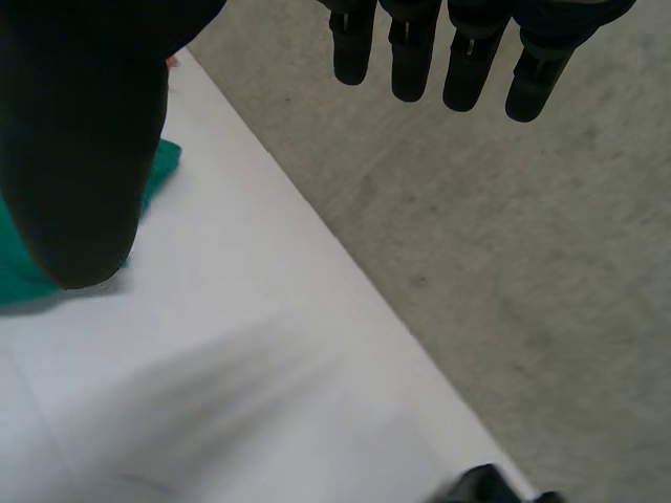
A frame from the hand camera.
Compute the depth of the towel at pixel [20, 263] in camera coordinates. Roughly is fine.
The towel at pixel [20, 263] sits 31 cm from the camera.
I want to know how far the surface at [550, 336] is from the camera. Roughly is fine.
The range from the camera to the surface at [550, 336] is 61 cm.
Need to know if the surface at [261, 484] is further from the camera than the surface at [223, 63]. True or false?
false
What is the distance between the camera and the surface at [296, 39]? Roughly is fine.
The surface at [296, 39] lies at roughly 77 cm from the camera.
